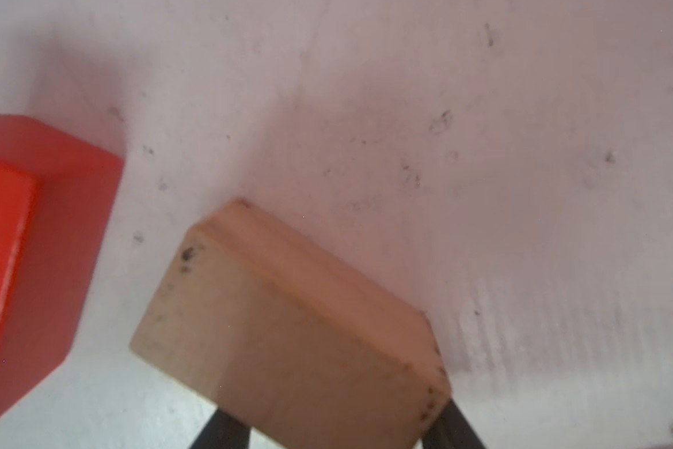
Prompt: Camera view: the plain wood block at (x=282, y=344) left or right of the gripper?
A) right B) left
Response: B) left

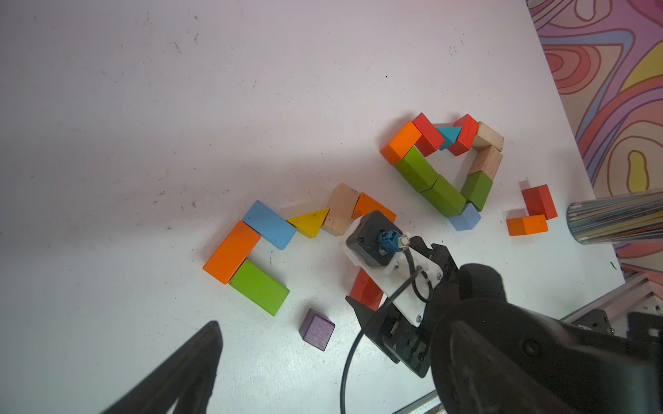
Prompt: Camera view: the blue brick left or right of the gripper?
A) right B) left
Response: B) left

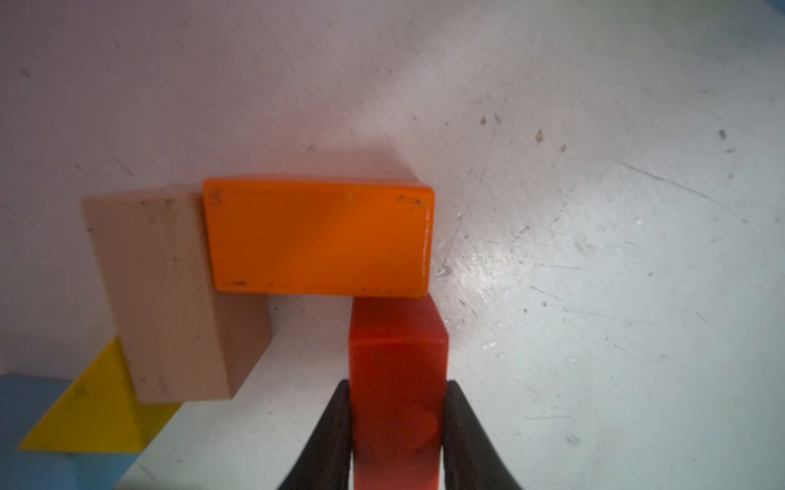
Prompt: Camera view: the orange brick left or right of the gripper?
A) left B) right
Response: A) left

